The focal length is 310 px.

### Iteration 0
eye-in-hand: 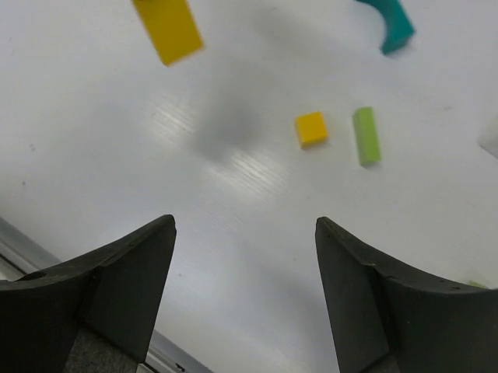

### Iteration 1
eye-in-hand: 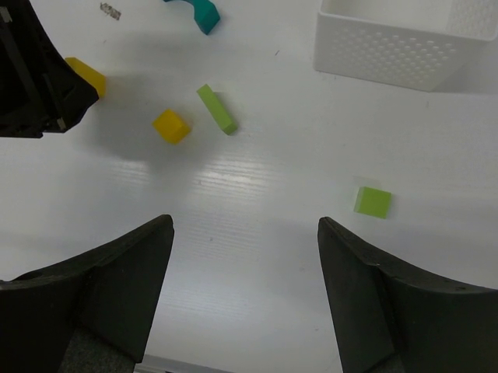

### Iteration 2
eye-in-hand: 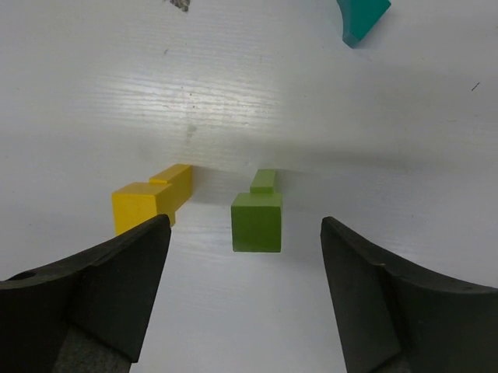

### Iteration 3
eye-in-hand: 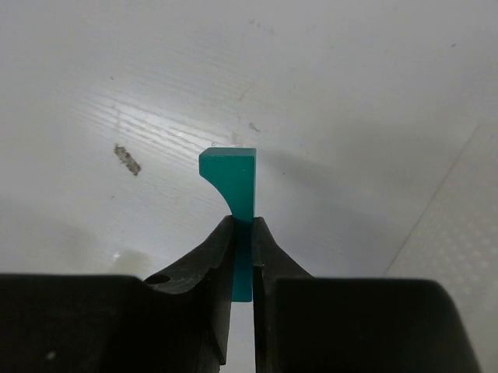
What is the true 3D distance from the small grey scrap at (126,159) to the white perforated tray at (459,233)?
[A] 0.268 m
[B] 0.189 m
A
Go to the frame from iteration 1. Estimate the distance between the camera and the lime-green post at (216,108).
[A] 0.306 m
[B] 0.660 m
A
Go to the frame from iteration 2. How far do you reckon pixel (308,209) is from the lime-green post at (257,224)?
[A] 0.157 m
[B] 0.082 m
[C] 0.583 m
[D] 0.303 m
B
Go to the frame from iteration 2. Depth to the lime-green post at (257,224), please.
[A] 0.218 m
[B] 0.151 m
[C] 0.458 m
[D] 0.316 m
B
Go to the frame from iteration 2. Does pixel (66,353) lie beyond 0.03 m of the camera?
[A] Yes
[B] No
A
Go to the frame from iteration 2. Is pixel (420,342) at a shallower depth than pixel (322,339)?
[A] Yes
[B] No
A
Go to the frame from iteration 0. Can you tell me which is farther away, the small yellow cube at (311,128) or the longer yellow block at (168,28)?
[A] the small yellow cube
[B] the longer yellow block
A
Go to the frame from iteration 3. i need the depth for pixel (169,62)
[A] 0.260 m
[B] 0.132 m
A
